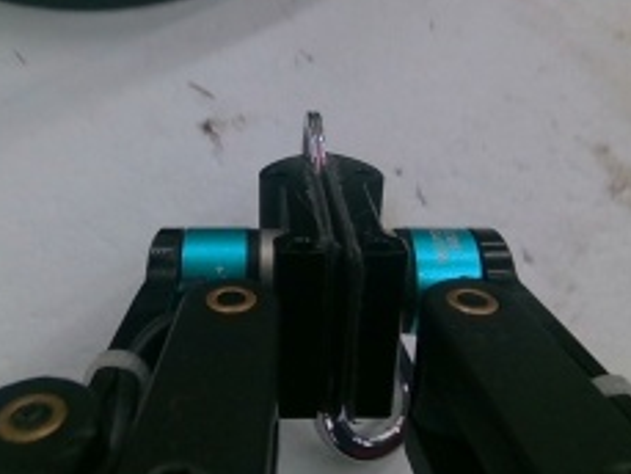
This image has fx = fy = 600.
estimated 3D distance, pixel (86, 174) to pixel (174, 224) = 26mm
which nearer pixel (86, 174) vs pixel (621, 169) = Pixel (86, 174)
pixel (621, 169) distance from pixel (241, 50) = 115mm
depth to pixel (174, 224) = 141mm
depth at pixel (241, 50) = 173mm
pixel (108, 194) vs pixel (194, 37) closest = Pixel (108, 194)
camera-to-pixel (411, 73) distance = 182mm
